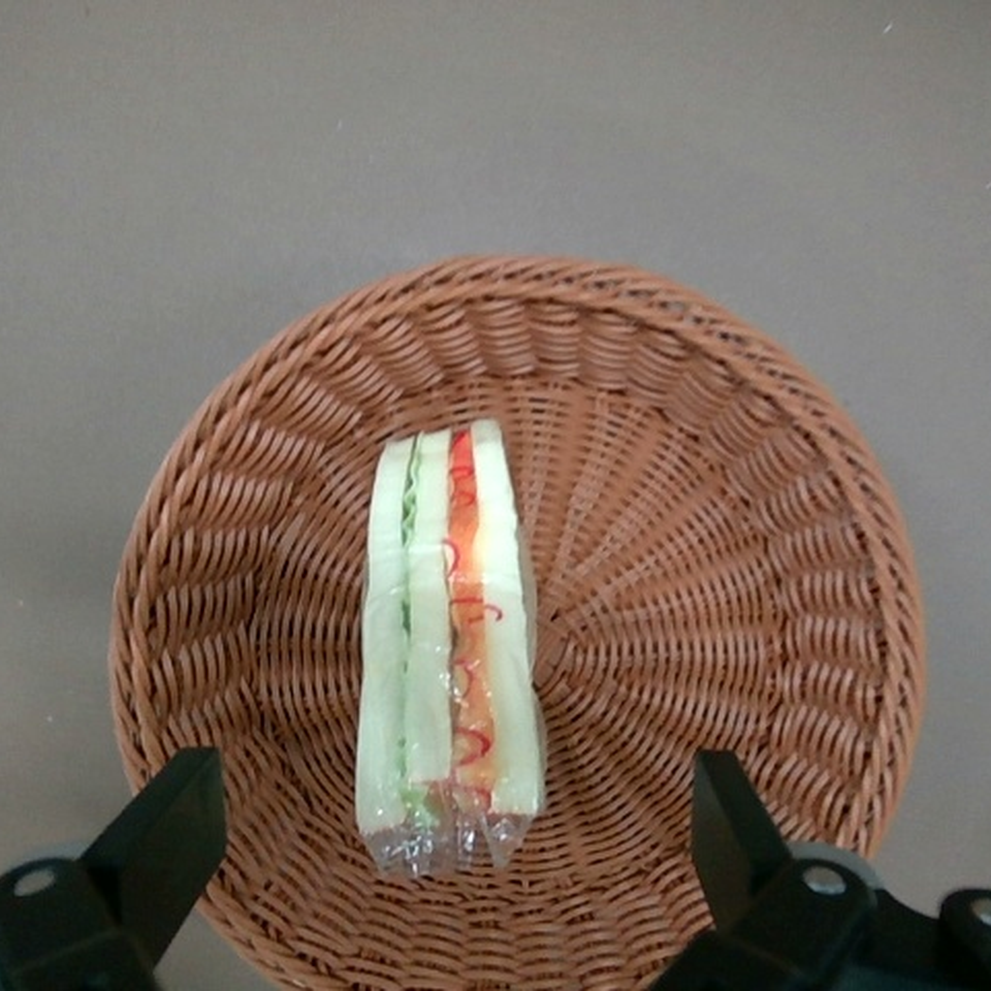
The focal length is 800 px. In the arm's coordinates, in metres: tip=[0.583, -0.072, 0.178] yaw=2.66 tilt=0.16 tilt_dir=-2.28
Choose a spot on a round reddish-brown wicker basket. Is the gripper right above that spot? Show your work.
Round reddish-brown wicker basket: pixel (727, 537)
Spot straight below the gripper: (472, 686)
Gap right in the image ≈ 0.103 m
Gap up in the image ≈ 0.037 m
Image right, in the arm's axes = (cos(yaw), sin(yaw)) = (cos(2.66), sin(2.66)) = (-0.886, 0.463)
Image up, in the arm's axes = (-sin(yaw), cos(yaw)) = (-0.463, -0.886)
Move = gap right · image right + gap up · image up = 0.103 · (-0.886, 0.463) + 0.037 · (-0.463, -0.886) = (-0.108, 0.015) m
Target = tip + move = (0.583, -0.072) + (-0.108, 0.015) = (0.475, -0.057) m
Length of the move = √((-0.108)² + 0.015²) = 0.109 m
Lined up (within 0.02 m)? 0.109 ≥ 0.02, so no
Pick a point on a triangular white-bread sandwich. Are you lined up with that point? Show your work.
Triangular white-bread sandwich: pixel (444, 643)
Spot straight below the gripper: (472, 686)
Gap right in the image ≈ -0.008 m
Gap up in the image ≈ 0.011 m
Image right, in the arm's axes = (cos(yaw), sin(yaw)) = (cos(2.66), sin(2.66)) = (-0.886, 0.463)
Image up, in the arm's axes = (-sin(yaw), cos(yaw)) = (-0.463, -0.886)
Move = gap right · image right + gap up · image up = -0.008 · (-0.886, 0.463) + 0.011 · (-0.463, -0.886) = (0.002, -0.013) m
Target = tip + move = (0.583, -0.072) + (0.002, -0.013) = (0.585, -0.085) m
Length of the move = √(0.002² + (-0.013)²) = 0.013 m
Lined up (within 0.02 m)? 0.013 < 0.02, so yes
